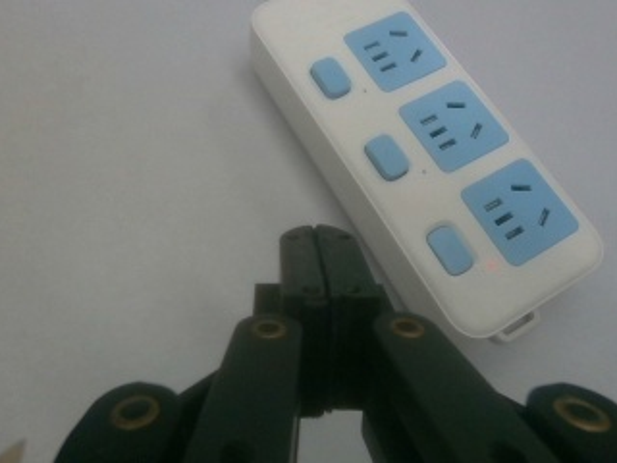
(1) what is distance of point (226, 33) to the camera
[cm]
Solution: 20.8 cm
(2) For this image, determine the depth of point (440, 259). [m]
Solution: 0.152 m
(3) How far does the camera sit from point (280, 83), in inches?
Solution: 7.0 in
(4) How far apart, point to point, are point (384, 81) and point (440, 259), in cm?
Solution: 7.6 cm
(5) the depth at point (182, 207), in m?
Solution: 0.178 m
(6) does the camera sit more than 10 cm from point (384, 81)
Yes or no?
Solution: Yes
